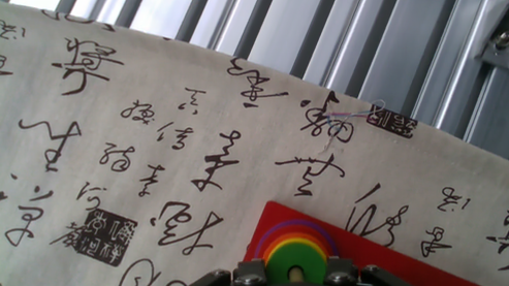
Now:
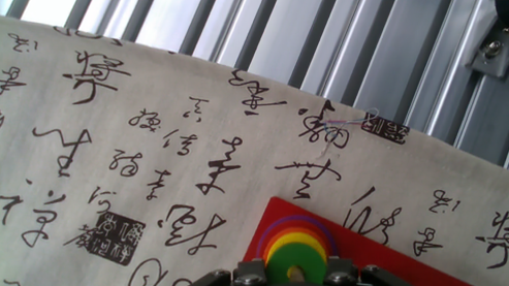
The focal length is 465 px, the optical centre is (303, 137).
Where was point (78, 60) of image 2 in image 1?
[69, 48]
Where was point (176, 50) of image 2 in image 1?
[171, 37]
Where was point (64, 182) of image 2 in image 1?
[51, 177]
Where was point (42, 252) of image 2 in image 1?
[27, 251]
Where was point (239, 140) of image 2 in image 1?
[237, 134]
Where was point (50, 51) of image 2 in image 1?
[38, 38]
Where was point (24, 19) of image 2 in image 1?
[12, 2]
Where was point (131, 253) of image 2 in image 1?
[122, 253]
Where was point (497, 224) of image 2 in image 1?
[508, 223]
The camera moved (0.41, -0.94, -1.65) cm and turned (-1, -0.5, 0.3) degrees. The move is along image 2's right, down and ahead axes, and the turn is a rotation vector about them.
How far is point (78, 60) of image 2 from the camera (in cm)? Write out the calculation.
Same point in image 1: (69, 48)
Lens distortion: small
Corrected for the turn = (69, 48) rotated by (1, 0.5, -0.3) degrees = (73, 41)
Disparity in y = 41 - 60 = -19 px
Pixels from centre = 41 - 137 = -96 px
Depth = (focal length * move down - pixels from centre * move ahead) / disparity = (465 * (-0.94) - (-96) * (-1.65)) / (-19) = (-437.1 - 158.4) / (-19) = -595.5 / (-19) = 31.3 cm
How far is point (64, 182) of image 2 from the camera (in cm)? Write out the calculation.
Same point in image 1: (51, 177)
Lens distortion: small
Corrected for the turn = (51, 177) rotated by (1, 0.5, -0.3) degrees = (57, 170)
Disparity in y = 170 - 182 = -12 px
Pixels from centre = 170 - 137 = 33 px
Depth = (focal length * move down - pixels from centre * move ahead) / disparity = (465 * (-0.94) - 33 * (-1.65)) / (-12) = (-437.1 - (-54.45)) / (-12) = -382.65 / (-12) = 31.9 cm
